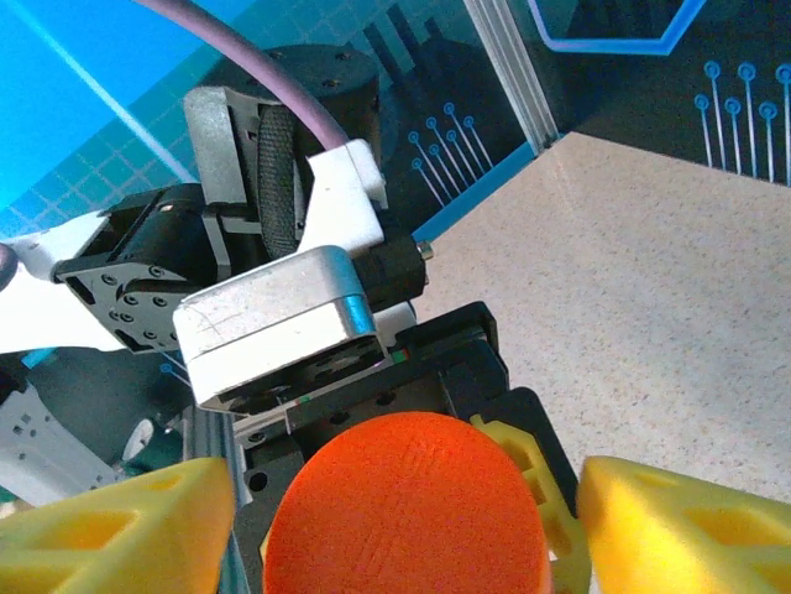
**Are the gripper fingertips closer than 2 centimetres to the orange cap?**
yes

